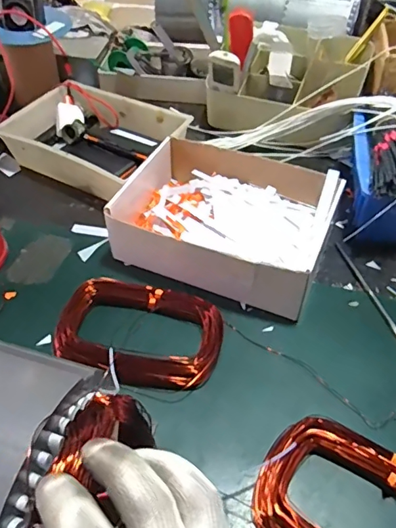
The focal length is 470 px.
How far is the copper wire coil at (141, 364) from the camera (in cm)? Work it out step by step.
Endpoints: (58, 319), (220, 352)
Physical size ≈ 17.5 cm
Size in the image = sqrt((220 - 58)^2 + (352 - 319)^2) = 165 px
Depth = focal length * physical size / size in the image = 470 * 17.5 / 165 = 49.8 cm
